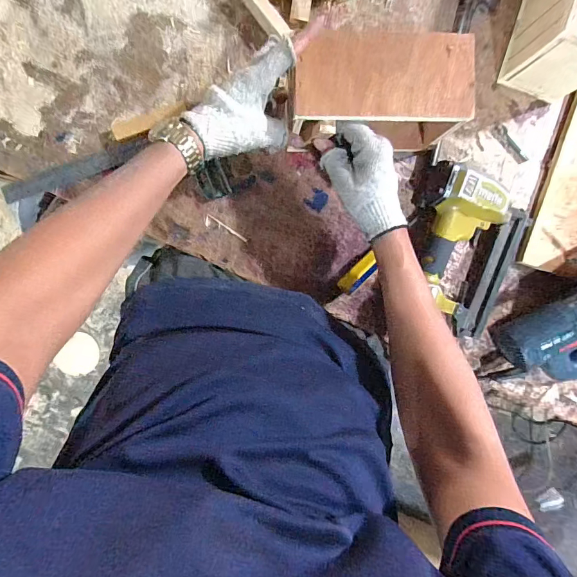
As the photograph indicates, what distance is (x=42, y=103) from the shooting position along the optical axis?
0.469 meters

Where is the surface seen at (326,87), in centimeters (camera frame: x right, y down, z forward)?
(3.9, -20.9, 39.0)

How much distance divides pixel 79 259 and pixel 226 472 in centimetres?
20.7

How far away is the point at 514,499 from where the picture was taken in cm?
31.1

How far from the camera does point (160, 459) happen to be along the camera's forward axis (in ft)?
0.848

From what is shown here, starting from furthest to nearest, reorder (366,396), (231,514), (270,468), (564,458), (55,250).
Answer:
(564,458), (366,396), (55,250), (270,468), (231,514)

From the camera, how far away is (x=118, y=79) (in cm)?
47.8

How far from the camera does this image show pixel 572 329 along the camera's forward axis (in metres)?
0.479

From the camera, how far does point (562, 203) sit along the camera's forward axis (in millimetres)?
530

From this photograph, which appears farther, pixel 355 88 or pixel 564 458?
pixel 564 458

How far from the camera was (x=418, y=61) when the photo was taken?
0.396m

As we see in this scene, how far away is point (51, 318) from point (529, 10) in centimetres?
66.0

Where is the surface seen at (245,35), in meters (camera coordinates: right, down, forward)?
(-0.055, -0.328, 0.487)

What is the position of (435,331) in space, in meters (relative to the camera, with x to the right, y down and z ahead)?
(0.148, 0.043, 0.379)

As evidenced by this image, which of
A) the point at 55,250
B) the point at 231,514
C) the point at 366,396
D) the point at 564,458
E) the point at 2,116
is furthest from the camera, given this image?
the point at 564,458

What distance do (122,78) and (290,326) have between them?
381 mm

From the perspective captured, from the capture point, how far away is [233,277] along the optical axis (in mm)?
483

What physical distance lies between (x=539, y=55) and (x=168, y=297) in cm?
52.6

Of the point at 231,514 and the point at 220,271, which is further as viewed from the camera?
the point at 220,271

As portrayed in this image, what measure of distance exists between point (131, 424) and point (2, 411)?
0.083 m

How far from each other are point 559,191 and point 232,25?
0.499 metres

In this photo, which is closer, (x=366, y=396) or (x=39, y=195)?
(x=366, y=396)

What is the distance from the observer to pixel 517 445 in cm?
134.6
